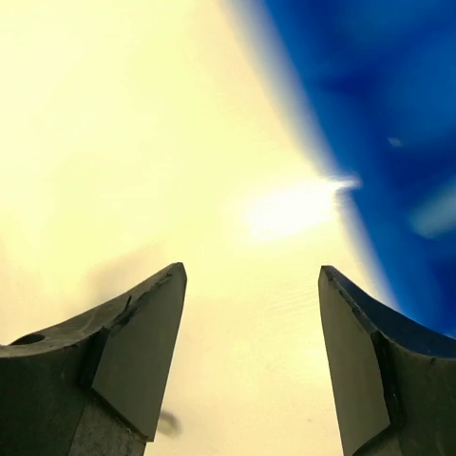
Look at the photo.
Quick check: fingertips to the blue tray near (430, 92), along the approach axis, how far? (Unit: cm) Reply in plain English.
The blue tray near (430, 92) lies ahead of the gripper tips, along the gripper axis, by 14.1 centimetres.
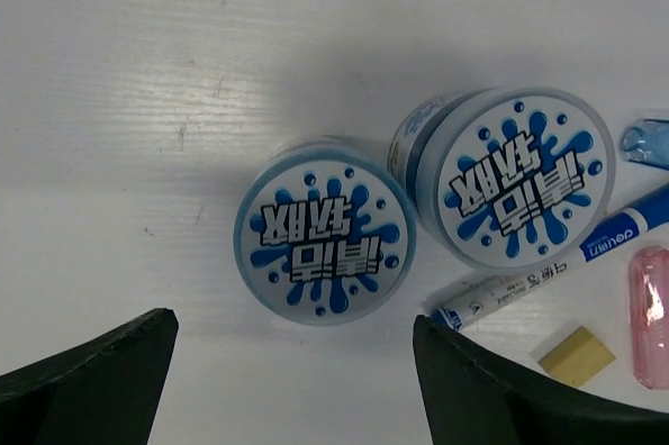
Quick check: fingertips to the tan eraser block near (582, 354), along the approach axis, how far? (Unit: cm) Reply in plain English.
The tan eraser block near (582, 354) lies ahead of the gripper tips, along the gripper axis, by 3.7 centimetres.
